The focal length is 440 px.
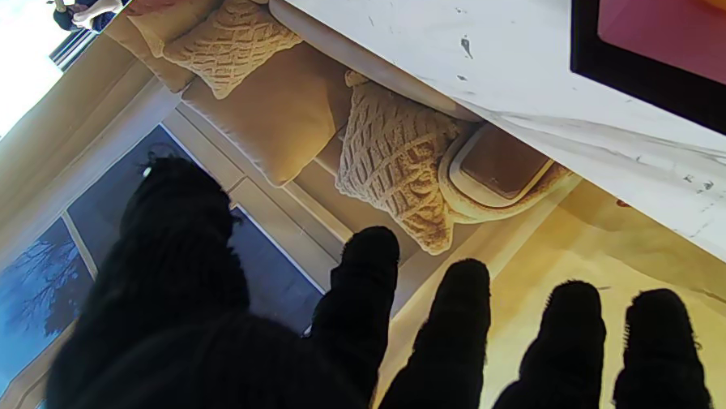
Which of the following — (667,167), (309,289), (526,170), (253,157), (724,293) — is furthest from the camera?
(253,157)

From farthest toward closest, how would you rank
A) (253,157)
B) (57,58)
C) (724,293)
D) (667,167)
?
1. (57,58)
2. (253,157)
3. (724,293)
4. (667,167)

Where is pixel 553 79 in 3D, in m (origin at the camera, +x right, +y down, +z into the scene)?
(0.138, -0.090, 0.309)

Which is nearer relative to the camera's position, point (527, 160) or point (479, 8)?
point (479, 8)

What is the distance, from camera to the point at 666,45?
144mm

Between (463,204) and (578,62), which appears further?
(463,204)

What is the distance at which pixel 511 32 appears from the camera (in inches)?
11.74

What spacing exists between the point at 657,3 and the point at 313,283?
18.45 inches

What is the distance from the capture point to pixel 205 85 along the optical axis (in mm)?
799

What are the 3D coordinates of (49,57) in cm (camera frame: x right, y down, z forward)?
(-261.7, -123.7, 385.2)

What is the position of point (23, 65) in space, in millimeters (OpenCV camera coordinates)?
(-2852, -1176, 3888)

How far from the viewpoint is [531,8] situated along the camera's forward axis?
0.861 feet

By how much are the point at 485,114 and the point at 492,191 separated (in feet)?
0.346

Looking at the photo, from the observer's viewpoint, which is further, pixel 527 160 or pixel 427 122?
pixel 427 122

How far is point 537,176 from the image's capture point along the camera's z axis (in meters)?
0.504

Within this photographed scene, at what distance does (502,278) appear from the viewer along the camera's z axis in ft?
1.546

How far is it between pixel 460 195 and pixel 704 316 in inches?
10.58

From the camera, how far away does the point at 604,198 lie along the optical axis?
1.532 ft

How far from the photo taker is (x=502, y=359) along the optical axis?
441mm

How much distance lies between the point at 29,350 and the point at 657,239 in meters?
0.854

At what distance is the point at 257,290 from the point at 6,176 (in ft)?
2.083

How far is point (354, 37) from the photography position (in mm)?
532

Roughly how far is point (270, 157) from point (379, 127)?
0.171 meters
